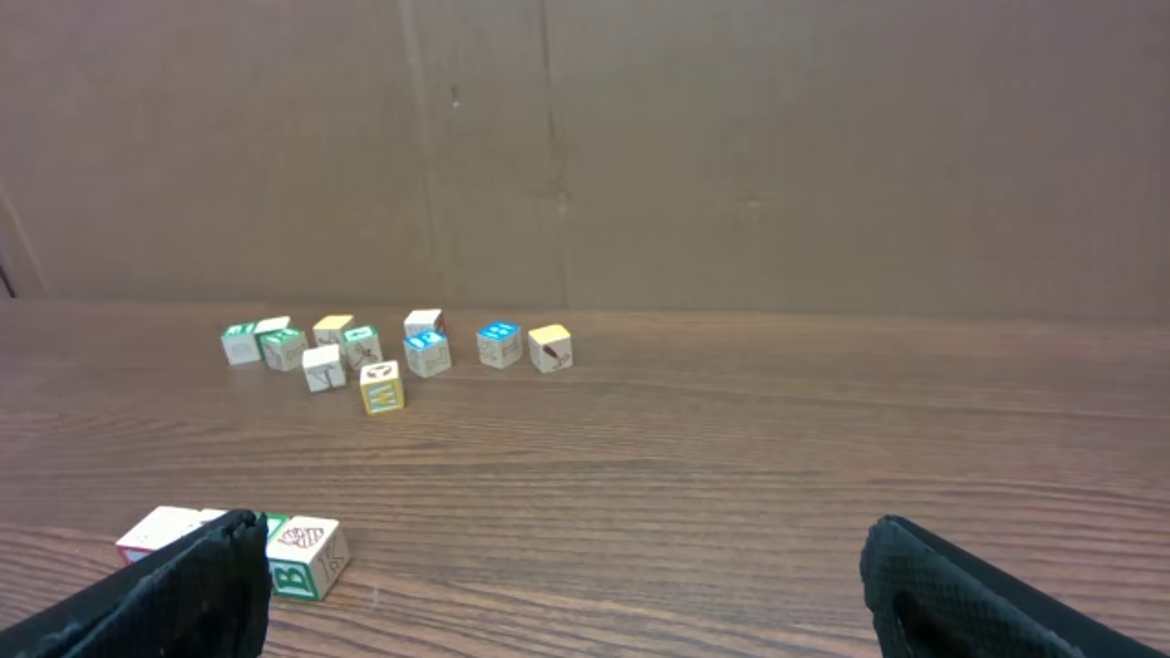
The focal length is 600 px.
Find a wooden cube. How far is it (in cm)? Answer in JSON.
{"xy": [498, 339], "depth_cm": 53.1}
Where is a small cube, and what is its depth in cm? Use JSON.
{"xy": [306, 549], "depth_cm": 31.4}
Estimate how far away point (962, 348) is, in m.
0.51
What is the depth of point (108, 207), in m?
0.78
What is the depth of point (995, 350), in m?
0.50
